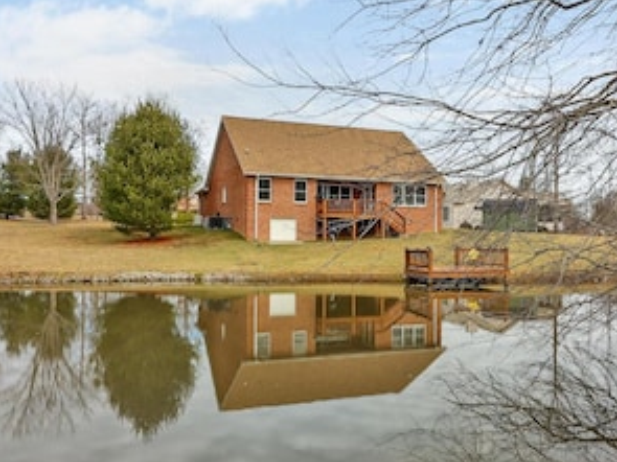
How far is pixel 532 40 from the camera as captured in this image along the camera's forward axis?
13.2ft

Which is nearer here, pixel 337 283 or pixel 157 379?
pixel 157 379

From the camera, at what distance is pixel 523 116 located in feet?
11.8

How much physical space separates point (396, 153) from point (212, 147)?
107 feet

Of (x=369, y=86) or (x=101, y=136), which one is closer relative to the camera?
(x=369, y=86)

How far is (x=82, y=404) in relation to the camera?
7.64m

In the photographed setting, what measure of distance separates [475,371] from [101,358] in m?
6.03

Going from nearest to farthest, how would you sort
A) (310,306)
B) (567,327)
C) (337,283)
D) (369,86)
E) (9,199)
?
(369,86) → (567,327) → (310,306) → (337,283) → (9,199)

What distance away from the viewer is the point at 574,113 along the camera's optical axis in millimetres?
3441

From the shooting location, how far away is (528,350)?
10070 mm

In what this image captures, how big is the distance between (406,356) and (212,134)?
97.1 feet

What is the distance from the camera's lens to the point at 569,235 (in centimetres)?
455

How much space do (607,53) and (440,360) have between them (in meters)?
6.71

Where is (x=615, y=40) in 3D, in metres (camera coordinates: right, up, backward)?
(2.17, 1.33, -4.02)

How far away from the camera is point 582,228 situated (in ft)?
14.4

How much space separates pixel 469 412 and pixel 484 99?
4.46 meters

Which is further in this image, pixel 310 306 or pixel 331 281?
pixel 331 281

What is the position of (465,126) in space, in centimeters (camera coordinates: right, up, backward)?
(100, 66, -368)

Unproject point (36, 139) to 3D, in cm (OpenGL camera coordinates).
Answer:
(-1739, 591, -4049)

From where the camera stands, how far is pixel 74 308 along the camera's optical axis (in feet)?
50.8

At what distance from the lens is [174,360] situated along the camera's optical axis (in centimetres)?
978

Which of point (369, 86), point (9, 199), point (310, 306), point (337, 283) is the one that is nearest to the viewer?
point (369, 86)

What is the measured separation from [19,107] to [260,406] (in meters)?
39.1
